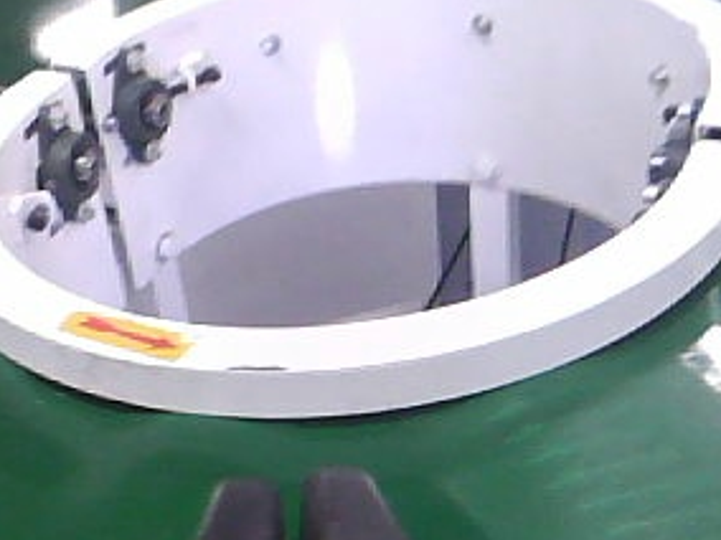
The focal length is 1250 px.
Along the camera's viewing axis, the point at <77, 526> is 61.7cm out.
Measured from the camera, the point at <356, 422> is 66.1cm away.
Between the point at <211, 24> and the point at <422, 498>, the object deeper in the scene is the point at <211, 24>.
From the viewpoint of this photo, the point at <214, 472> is 63.9cm away.
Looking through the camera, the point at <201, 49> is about 112.4cm away.
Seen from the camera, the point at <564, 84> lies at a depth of 110.9cm.
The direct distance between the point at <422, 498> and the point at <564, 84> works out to 58.6cm.
